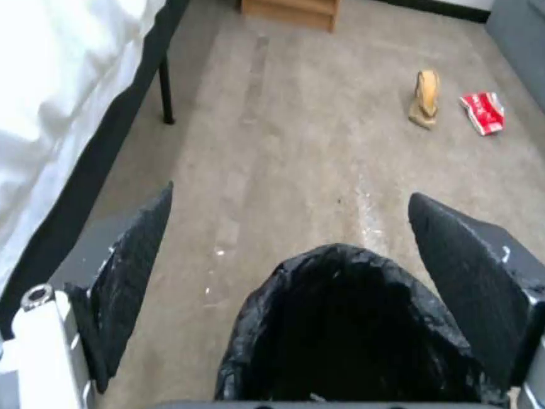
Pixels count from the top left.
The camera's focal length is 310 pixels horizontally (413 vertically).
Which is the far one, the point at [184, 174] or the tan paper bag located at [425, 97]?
Farther: the tan paper bag located at [425, 97]
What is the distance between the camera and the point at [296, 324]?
I'd say 36.8 cm.
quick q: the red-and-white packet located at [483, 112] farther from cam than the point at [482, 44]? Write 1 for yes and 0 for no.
0
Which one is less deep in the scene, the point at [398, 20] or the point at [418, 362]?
Closer: the point at [418, 362]
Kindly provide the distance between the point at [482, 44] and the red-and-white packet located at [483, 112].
approx 59.7 cm
